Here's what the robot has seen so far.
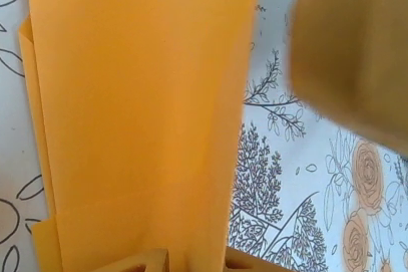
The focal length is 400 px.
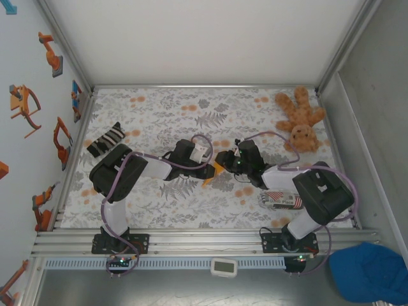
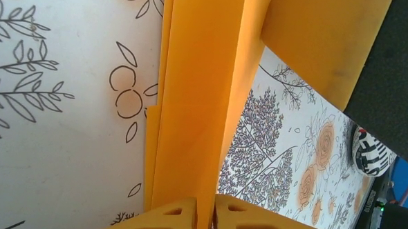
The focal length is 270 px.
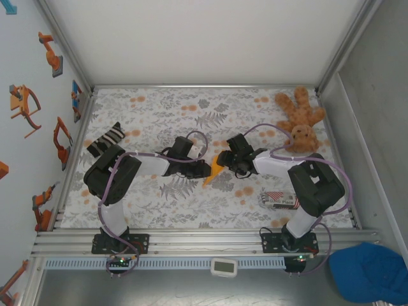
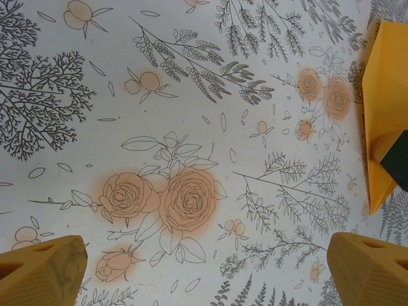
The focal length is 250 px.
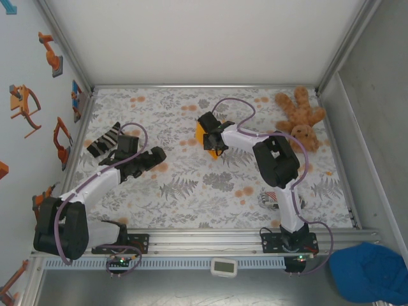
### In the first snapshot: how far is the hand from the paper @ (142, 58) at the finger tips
2.0 inches

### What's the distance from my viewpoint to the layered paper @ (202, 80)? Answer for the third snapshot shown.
3.2 inches

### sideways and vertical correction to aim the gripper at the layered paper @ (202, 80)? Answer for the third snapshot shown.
0.0 inches to the left / 1.7 inches up

